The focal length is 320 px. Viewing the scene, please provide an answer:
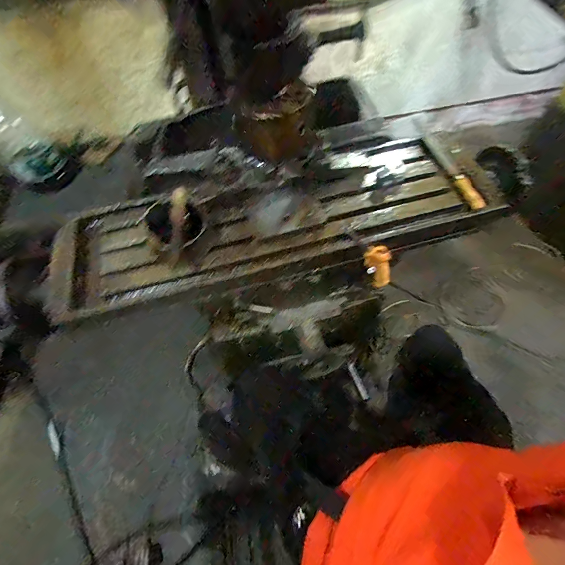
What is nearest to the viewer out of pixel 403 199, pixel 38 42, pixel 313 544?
pixel 313 544

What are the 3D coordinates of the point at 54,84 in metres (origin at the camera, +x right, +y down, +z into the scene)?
(-0.879, -0.764, 1.252)

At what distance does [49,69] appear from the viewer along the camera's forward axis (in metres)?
1.220

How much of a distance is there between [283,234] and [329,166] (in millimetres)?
174

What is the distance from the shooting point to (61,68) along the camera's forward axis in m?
1.232

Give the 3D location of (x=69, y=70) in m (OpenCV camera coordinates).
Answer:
(-0.818, -0.814, 1.246)

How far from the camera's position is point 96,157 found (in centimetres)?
143.2

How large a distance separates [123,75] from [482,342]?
156.2 cm

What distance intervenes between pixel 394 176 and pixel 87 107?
1.354m

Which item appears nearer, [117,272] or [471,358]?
[117,272]

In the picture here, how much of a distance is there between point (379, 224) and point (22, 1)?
1.409m

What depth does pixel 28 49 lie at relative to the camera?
115.4cm

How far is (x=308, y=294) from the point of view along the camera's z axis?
69.2 centimetres

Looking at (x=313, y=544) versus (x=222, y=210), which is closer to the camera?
(x=313, y=544)

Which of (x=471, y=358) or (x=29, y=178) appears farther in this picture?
(x=29, y=178)

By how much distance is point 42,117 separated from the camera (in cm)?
128.0

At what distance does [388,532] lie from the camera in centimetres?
32.7

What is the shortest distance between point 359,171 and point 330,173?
5.6cm

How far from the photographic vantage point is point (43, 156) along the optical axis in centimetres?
130.0

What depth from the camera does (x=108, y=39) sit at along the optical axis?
1221mm

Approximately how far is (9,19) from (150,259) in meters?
1.222

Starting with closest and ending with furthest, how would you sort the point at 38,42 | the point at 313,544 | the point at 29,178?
the point at 313,544 → the point at 38,42 → the point at 29,178

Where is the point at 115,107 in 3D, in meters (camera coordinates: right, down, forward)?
(-0.710, -0.743, 1.374)
